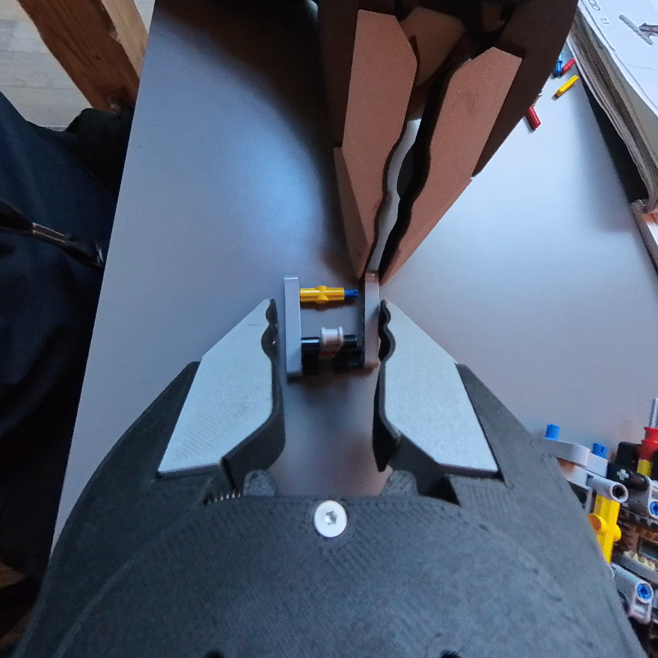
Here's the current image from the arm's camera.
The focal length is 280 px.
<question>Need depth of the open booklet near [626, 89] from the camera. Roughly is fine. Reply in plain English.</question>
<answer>About 7 inches.</answer>
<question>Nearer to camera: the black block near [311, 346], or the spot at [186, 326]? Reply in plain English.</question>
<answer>The black block near [311, 346], it seems.</answer>
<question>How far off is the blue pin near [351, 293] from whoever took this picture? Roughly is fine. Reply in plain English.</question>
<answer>About 6 inches from the camera.</answer>
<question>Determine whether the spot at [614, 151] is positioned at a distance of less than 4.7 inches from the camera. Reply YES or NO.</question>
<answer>NO.</answer>
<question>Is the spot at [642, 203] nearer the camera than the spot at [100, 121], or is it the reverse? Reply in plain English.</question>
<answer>The spot at [642, 203] is the nearer one.</answer>
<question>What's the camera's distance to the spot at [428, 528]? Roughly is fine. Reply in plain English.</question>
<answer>It's about 2 inches away.</answer>
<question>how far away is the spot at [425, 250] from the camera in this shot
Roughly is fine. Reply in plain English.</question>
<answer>7 inches from the camera.</answer>
